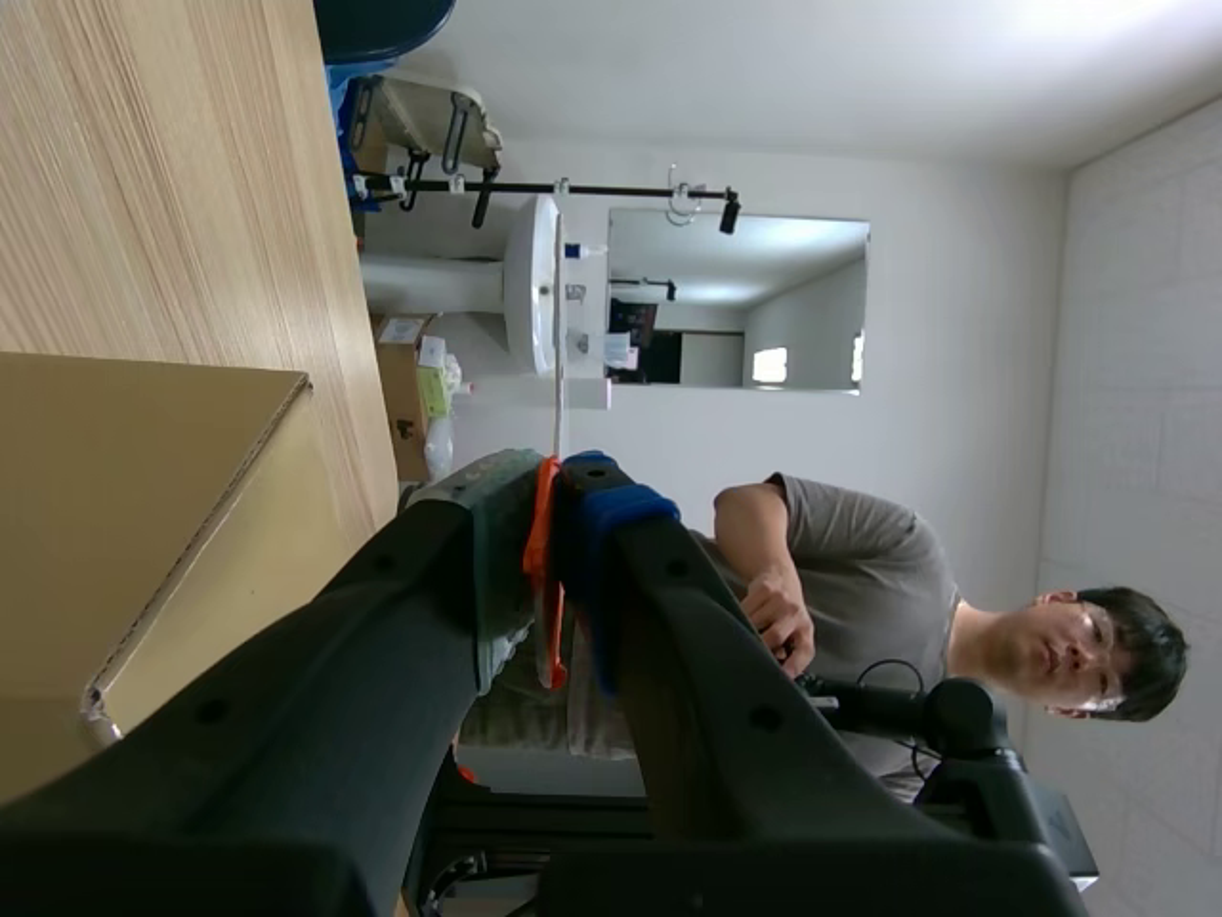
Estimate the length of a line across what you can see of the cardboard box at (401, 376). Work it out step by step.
Physical size ≈ 49.8 cm
Opposite edges: (401, 316), (401, 480)
Size in pixels = 480 − 316 = 164 px
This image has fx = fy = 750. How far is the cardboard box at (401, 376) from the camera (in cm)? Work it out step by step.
Distance from the camera = focal length × physical size / size in pixels = 750 × 49.8 / 164 = 227.7 cm
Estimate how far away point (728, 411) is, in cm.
254.7
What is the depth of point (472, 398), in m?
2.430
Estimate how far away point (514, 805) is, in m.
0.857
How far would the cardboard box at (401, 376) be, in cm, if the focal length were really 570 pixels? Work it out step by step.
Distance from the camera = focal length × physical size / size in pixels = 570 × 49.8 / 164 = 173.1 cm
